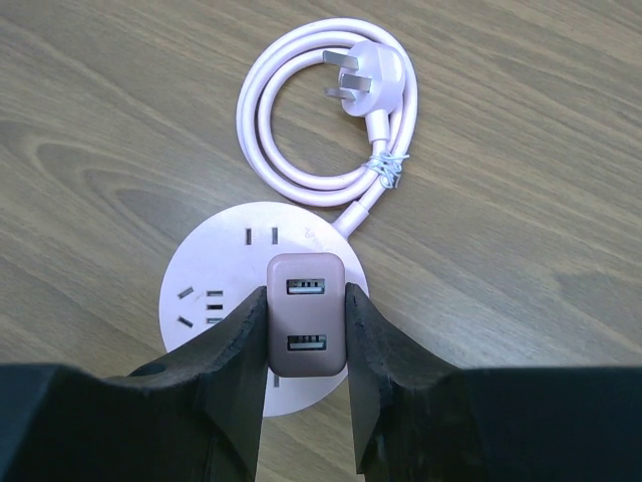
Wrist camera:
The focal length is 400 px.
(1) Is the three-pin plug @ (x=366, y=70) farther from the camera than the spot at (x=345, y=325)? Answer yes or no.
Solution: Yes.
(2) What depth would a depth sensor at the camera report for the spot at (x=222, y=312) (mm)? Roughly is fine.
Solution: Estimated at 187 millimetres.
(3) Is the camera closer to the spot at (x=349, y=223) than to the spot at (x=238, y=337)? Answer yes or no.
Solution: No.
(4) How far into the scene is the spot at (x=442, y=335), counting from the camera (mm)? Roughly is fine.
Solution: About 208 millimetres.
